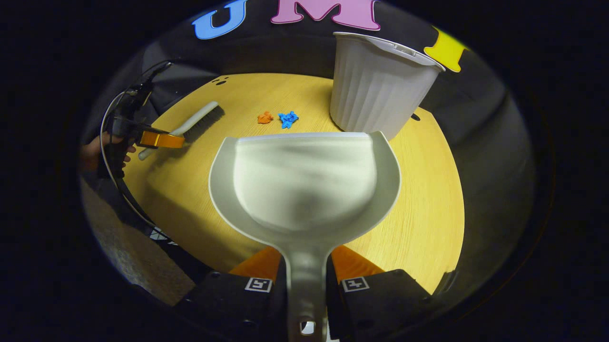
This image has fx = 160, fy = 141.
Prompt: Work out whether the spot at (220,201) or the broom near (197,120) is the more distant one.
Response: The broom near (197,120)

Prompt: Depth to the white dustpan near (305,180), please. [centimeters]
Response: About 17.8cm

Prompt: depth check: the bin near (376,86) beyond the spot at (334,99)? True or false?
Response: False

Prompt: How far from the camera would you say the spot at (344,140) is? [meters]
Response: About 0.186m

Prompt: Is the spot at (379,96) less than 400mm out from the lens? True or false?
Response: True

